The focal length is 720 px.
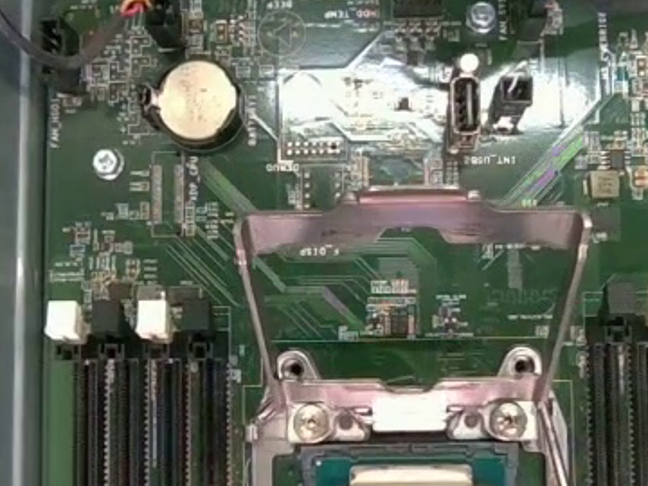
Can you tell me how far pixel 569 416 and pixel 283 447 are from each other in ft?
0.227

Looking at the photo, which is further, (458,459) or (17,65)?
(17,65)

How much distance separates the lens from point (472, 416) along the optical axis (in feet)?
0.539

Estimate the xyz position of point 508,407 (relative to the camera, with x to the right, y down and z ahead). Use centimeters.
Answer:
(4.4, 3.9, 16.5)

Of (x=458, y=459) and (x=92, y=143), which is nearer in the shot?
(x=458, y=459)

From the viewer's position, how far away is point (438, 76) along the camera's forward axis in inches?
7.14

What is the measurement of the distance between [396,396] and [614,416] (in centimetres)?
5.3

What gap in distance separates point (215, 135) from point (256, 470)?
0.268 ft

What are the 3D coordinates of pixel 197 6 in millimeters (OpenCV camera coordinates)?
(-32, -60, 190)

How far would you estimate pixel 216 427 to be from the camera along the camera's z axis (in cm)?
17.2

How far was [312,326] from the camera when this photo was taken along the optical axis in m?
0.175

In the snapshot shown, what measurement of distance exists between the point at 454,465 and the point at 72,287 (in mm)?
103

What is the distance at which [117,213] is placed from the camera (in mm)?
184

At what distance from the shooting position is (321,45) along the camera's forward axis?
185 mm

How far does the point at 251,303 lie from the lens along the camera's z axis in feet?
0.576

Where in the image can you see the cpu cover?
(418, 224)

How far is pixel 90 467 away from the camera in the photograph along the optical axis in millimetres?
174
